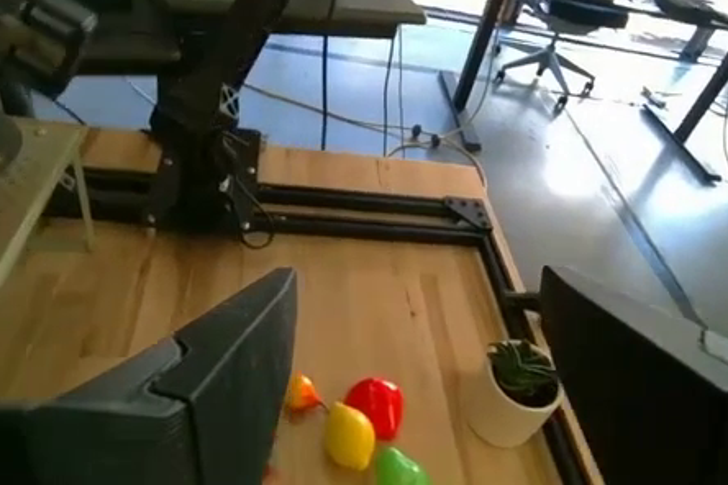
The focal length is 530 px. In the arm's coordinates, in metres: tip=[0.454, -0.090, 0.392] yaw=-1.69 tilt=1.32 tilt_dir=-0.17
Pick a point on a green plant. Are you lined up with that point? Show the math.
Green plant: at (525, 372)
Going straight down, the gripper lands: below the picture
Gap right in the picture ≈ 0.186 m
Gap up in the picture ≈ 0.223 m
Picture right, in the arm's axes = (cos(yaw), sin(yaw)) = (cos(-1.69), sin(-1.69)) = (-0.119, -0.993)
Picture up, in the arm's axes = (-sin(yaw), cos(yaw)) = (0.993, -0.119)
Move = gap right * picture right + gap up * picture up = 0.186 * (-0.119, -0.993) + 0.223 * (0.993, -0.119) = (0.199, -0.211) m
New position = tip + move = (0.454, -0.090) + (0.199, -0.211) = (0.653, -0.301) m
Distance to move = sqrt(0.199^2 + (-0.211)^2) = 0.290 m
Lined up (within 0.02 m)? 0.290 >= 0.02, so no
